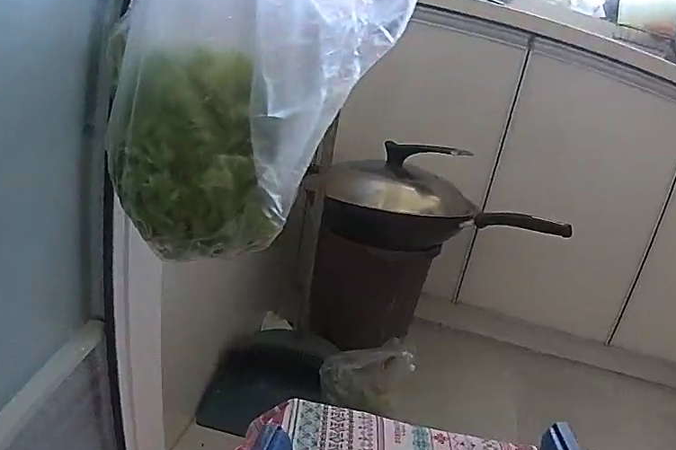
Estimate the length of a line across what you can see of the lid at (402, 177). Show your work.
Physical span ≈ 23.6 cm
Endpoints: (329, 170), (451, 183)
Span in pixels = √((451 - 329)² + (183 - 170)²) = 123 px
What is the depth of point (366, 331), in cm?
109.9
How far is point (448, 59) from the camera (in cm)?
109.9
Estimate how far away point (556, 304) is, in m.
1.319
